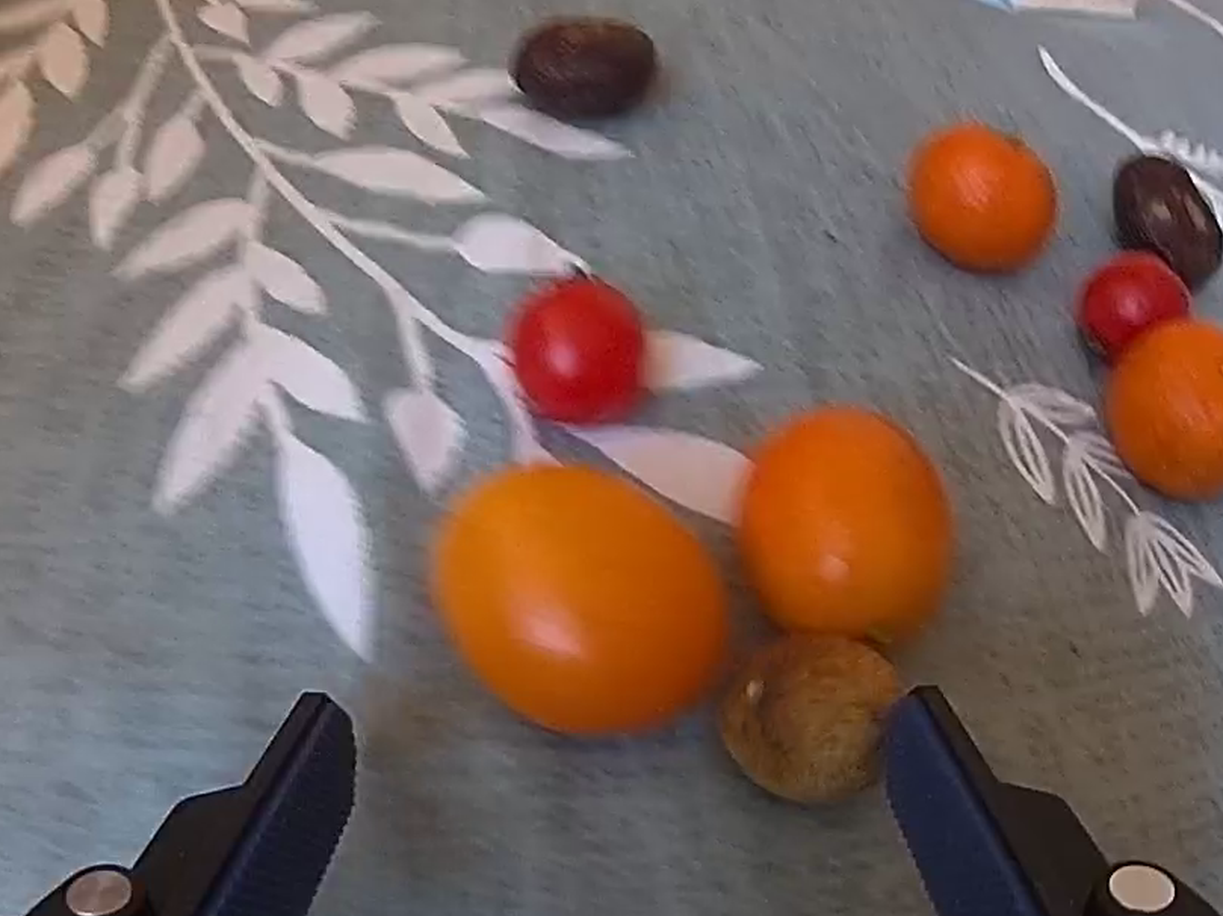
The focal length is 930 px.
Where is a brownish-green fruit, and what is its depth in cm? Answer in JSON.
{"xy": [809, 718], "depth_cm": 12.7}
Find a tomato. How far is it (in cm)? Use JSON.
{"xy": [575, 351], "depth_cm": 16.3}
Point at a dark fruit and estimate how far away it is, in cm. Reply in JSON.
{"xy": [582, 68], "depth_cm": 22.7}
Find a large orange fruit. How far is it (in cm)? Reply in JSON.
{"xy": [575, 597], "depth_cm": 12.1}
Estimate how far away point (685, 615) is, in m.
0.126
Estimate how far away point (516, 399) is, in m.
0.177
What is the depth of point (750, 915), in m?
0.122
